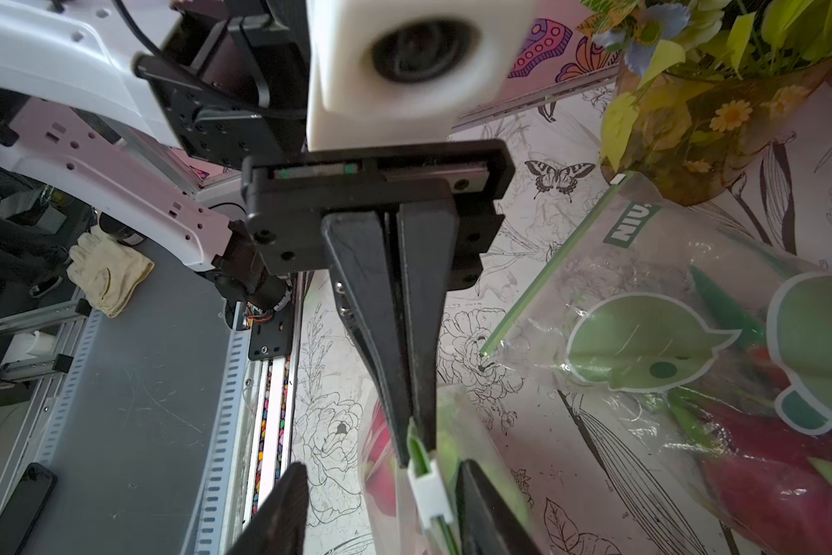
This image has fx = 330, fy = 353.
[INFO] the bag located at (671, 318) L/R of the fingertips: right
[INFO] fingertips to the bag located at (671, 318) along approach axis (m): 0.191
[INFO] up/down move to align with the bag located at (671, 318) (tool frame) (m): down by 0.062
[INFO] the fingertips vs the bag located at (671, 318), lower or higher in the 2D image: lower
